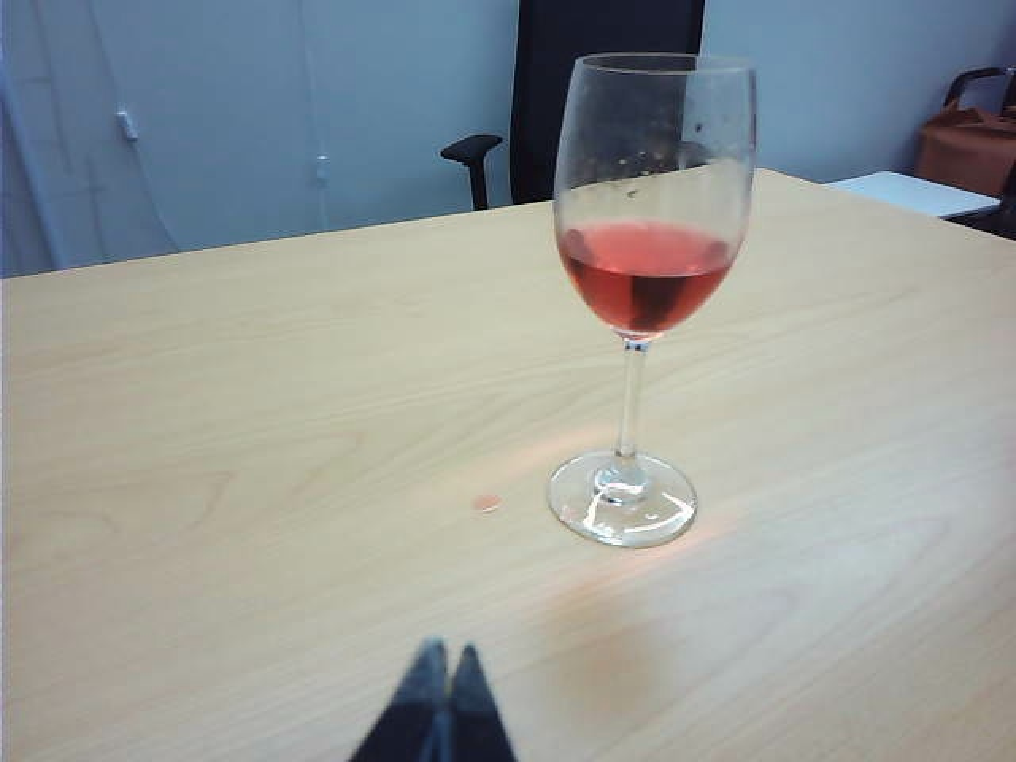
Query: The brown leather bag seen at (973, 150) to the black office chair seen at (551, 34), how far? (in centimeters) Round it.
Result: 170
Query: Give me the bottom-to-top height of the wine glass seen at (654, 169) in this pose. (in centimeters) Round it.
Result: 20
